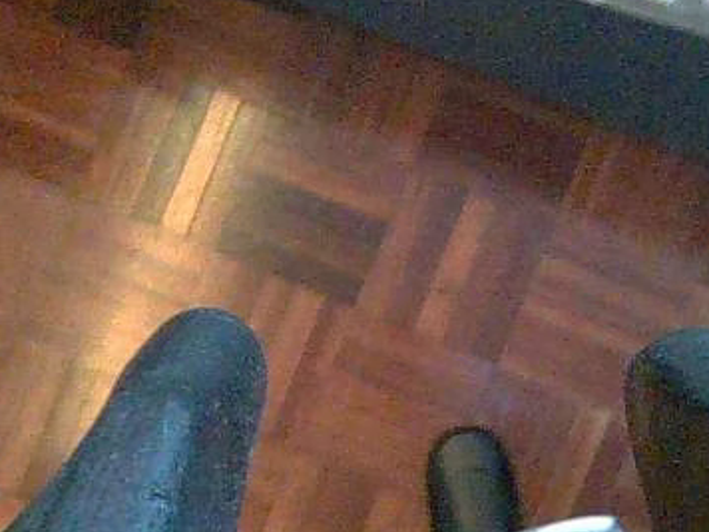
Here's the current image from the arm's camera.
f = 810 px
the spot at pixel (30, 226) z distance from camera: 0.67 m
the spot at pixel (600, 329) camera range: 0.65 m
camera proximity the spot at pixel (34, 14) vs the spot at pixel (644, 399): the spot at pixel (644, 399)
